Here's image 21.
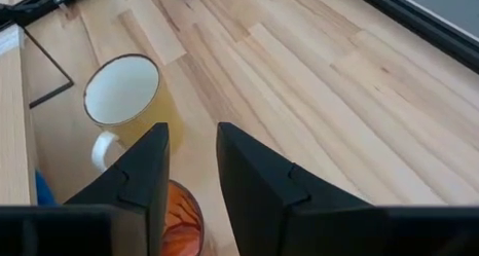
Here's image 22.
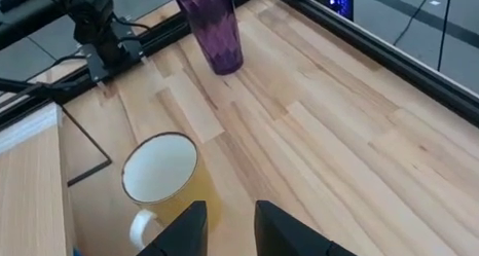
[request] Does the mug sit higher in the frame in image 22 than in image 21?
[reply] no
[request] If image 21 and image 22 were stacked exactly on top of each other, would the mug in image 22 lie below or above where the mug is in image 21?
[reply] below
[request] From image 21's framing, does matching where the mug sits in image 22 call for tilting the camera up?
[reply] yes
